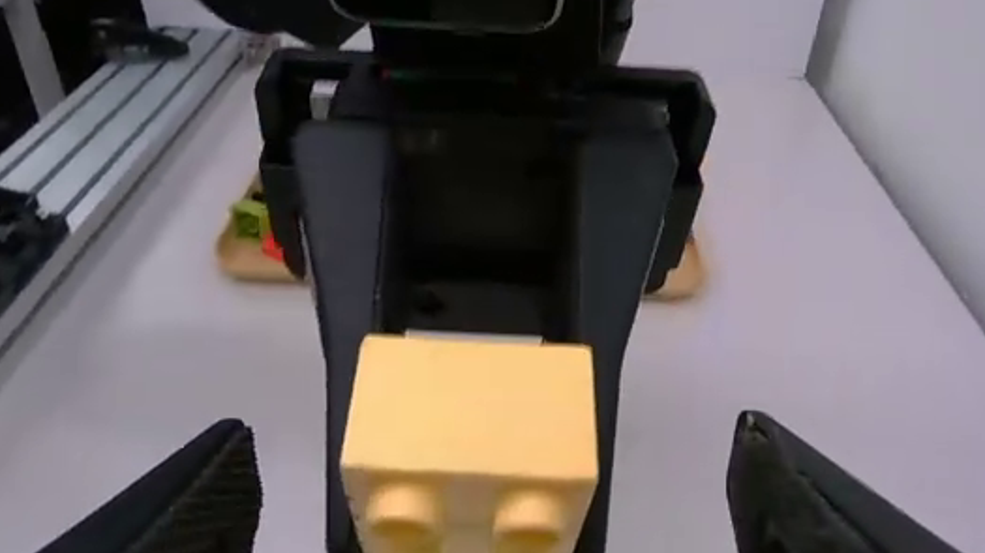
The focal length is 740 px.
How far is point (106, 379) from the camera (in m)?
0.475
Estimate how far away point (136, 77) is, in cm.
78.2
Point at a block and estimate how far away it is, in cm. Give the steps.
Position in the image: (469, 441)
Opposite edges: (342, 454), (597, 466)
Apparent size = √((597 − 342)² + (466 − 454)²) = 255 px
True size ≈ 3.2 cm
Distance = focal length × true size / apparent size = 740 × 3.2 / 255 = 9.3 cm
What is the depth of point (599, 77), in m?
0.161
